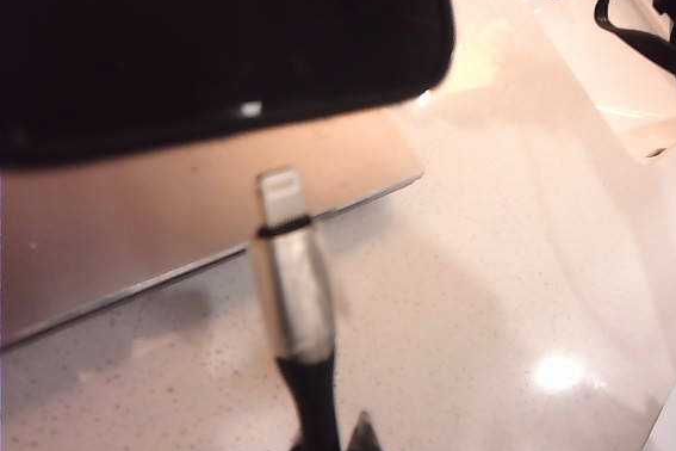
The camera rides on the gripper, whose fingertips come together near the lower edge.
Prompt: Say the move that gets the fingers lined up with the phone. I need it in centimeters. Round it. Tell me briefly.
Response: Roughly 2 centimetres to the left and 7 centimetres up.

